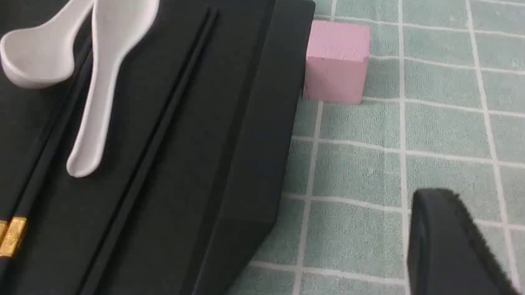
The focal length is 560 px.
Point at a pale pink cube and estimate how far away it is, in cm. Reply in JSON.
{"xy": [337, 60], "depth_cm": 30.7}
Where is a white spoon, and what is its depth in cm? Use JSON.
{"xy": [109, 47], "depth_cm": 33.2}
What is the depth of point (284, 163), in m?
0.258
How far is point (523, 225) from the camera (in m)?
0.264
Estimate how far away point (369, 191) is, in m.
0.277
